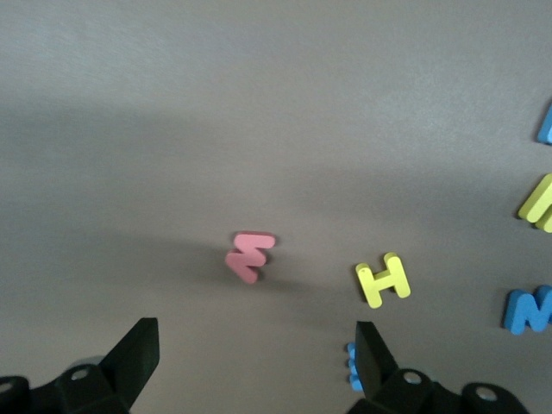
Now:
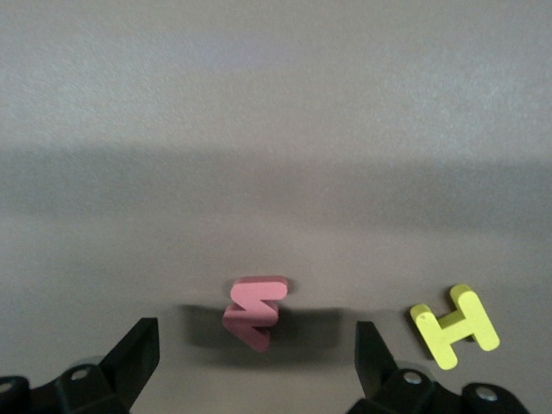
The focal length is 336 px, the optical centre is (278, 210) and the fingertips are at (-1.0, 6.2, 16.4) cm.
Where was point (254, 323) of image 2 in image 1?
[247, 263]
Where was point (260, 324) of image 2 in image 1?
[252, 264]
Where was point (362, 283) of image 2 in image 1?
[326, 244]
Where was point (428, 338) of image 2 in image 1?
[364, 286]
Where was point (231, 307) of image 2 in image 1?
[232, 250]
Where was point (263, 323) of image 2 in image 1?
[254, 264]
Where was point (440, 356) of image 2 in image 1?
[371, 299]
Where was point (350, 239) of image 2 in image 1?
[322, 213]
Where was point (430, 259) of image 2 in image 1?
[374, 233]
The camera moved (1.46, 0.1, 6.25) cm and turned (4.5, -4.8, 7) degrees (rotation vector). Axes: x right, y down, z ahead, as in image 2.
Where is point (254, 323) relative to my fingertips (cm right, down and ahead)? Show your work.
In image 1: (247, 263)
Lens distortion: small
Without the rotation = (247, 263) rotated by (-4.5, 4.8, -7) degrees = (283, 292)
Disparity in y = 292 - 323 = -31 px
Pixels from centre = 292 - 210 = 82 px
Depth = (focal length × move down - pixels from centre × move ahead) / disparity = (336 × 0.1 - 82 × 6.25) / (-31) = (33.6 - 512.5) / (-31) = -478.9 / (-31) = 15.4 cm
Right of the camera = (x - centre x) × depth / focal length = (254 - 278) × 15.4 / 336 = -1.1 cm
Down from the camera = (y - centre y) × depth / focal length = (323 - 210) × 15.4 / 336 = 5.2 cm
From the fingertips = (right, down, depth) - fingertips = (-1.1, 5.2, 15.4) - (-1.0, 6.2, 16.4) = (-0.1, -1.0, -1.0) cm
Between the fingers? maybe
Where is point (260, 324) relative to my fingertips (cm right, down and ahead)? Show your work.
In image 1: (252, 264)
Lens distortion: small
Without the rotation = (252, 264) rotated by (-4.5, 4.8, -7) degrees = (288, 292)
Disparity in y = 292 - 324 = -32 px
Pixels from centre = 292 - 210 = 82 px
Depth = (focal length × move down - pixels from centre × move ahead) / disparity = (336 × 0.1 - 82 × 6.25) / (-32) = (33.6 - 512.5) / (-32) = -478.9 / (-32) = 15.0 cm
Right of the camera = (x - centre x) × depth / focal length = (260 - 278) × 15.0 / 336 = -0.8 cm
Down from the camera = (y - centre y) × depth / focal length = (324 - 210) × 15.0 / 336 = 5.1 cm
From the fingertips = (right, down, depth) - fingertips = (-0.8, 5.1, 15.0) - (-1.0, 6.2, 16.4) = (0.2, -1.1, -1.4) cm
Between the fingers? maybe
